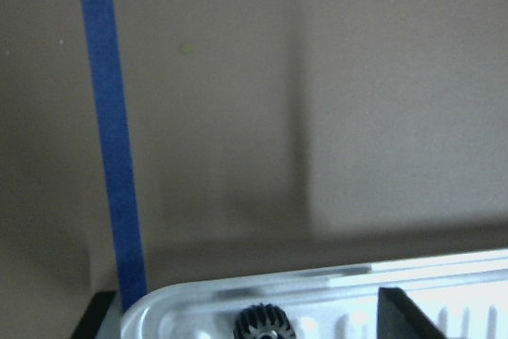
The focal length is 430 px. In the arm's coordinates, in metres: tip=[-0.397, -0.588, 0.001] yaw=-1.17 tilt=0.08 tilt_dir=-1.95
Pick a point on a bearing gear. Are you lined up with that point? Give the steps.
Bearing gear: pixel (264, 332)
Where the gripper would land: (245, 301)
Error right in the image ~ 0.006 m
Error up in the image ~ -0.007 m
Image right, in the arm's axes = (cos(yaw), sin(yaw)) = (cos(-1.17), sin(-1.17)) = (0.390, -0.921)
Image up, in the arm's axes = (-sin(yaw), cos(yaw)) = (0.921, 0.390)
Move = error right * image right + error up * image up = 0.006 * (0.390, -0.921) + (-0.007) * (0.921, 0.390) = (-0.004, -0.008) m
Target = tip + move = (-0.397, -0.588) + (-0.004, -0.008) = (-0.401, -0.596) m
Length of the move = sqrt((-0.004)**2 + (-0.008)**2) = 0.009 m
Lined up (within 0.02 m)? 0.009 < 0.02, so yes
